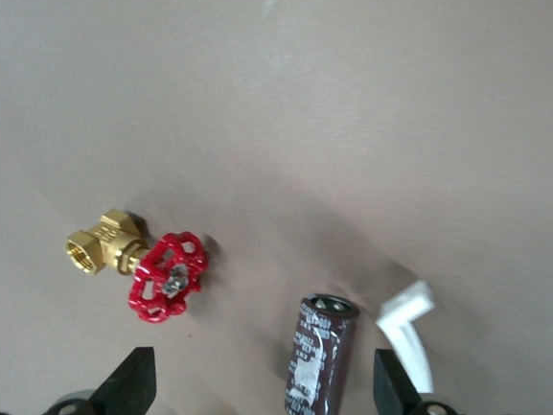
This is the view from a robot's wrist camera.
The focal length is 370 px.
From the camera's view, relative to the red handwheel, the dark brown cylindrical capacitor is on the right.
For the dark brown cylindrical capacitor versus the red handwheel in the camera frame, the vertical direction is down.
